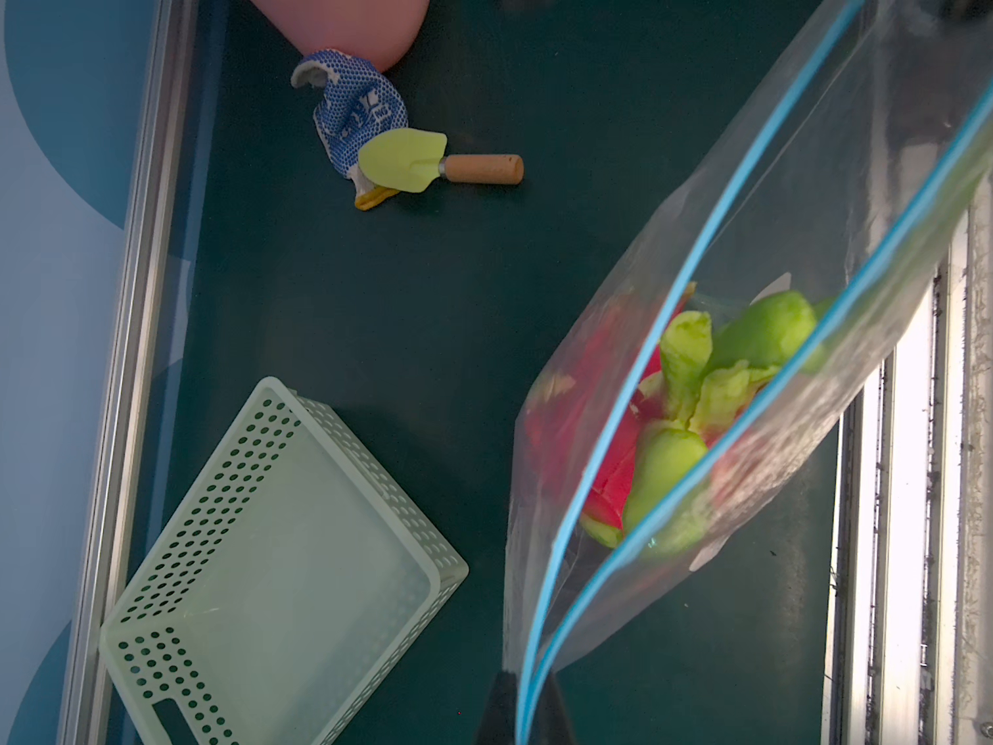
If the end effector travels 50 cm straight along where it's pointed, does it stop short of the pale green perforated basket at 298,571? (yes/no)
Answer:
No
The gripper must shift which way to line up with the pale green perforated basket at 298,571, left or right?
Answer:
Compared with the jaws, the pale green perforated basket at 298,571 is off to the left.
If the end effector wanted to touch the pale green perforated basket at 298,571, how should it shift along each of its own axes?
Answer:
The fingertips will meet the pale green perforated basket at 298,571 after a gripper-frame move of 22.8 cm left, 25.1 cm down and 28.5 cm forward.
